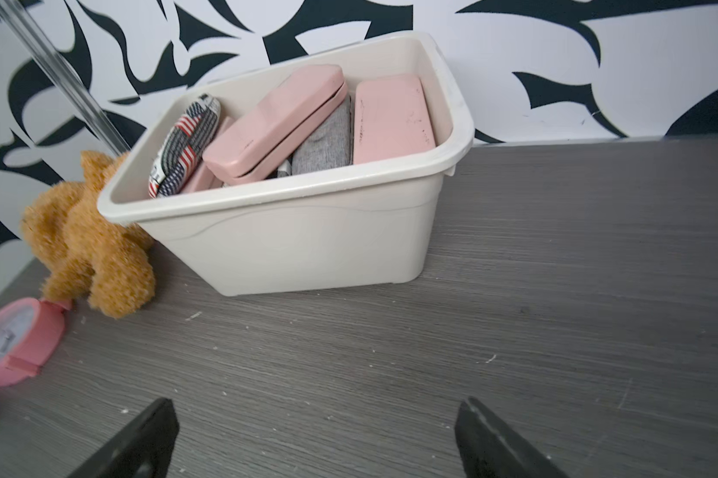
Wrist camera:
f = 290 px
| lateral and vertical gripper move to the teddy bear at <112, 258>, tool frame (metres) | 0.275 left and 0.094 down |
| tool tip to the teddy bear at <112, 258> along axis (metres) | 0.264 |
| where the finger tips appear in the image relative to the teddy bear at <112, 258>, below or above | below |
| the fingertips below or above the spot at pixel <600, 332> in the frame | below |
